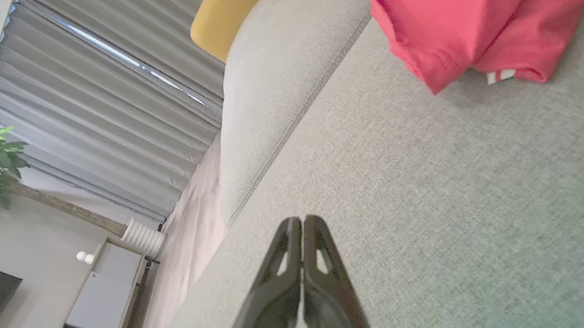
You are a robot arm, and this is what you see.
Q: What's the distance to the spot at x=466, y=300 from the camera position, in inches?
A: About 5.6 inches from the camera.
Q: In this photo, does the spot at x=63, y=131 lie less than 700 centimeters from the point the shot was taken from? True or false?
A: True
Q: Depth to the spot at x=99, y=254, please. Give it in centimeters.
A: 277.4 centimeters from the camera.
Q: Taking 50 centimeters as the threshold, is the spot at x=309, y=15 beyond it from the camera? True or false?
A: True
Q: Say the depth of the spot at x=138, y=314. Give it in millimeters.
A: Looks like 2798 millimeters.
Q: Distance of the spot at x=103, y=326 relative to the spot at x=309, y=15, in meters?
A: Looks like 2.374 meters.
